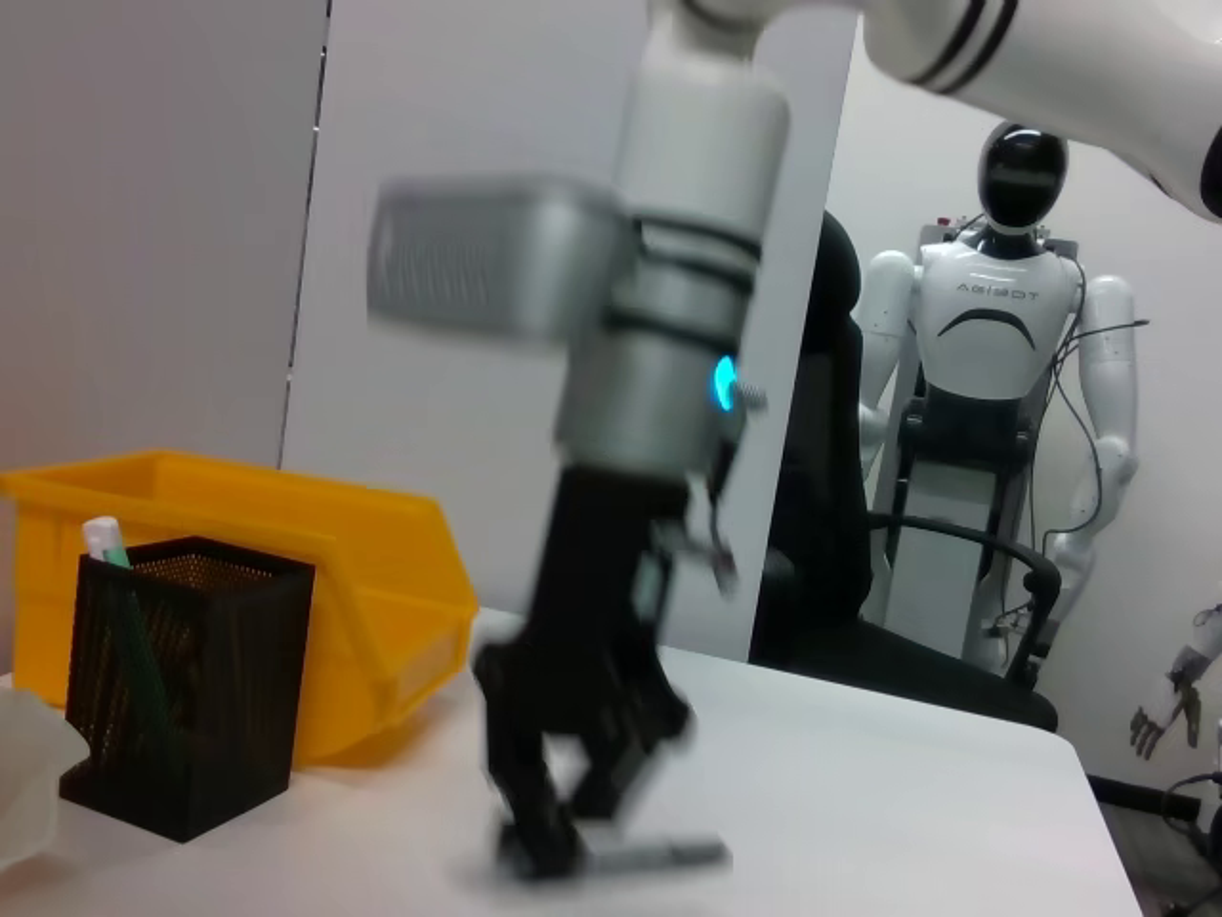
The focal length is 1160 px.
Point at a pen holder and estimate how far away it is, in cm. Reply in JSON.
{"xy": [188, 639], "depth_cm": 47.7}
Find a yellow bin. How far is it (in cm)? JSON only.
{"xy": [392, 616], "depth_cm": 67.5}
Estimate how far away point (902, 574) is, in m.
2.640
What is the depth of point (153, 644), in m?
0.482
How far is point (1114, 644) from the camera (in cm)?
271.4
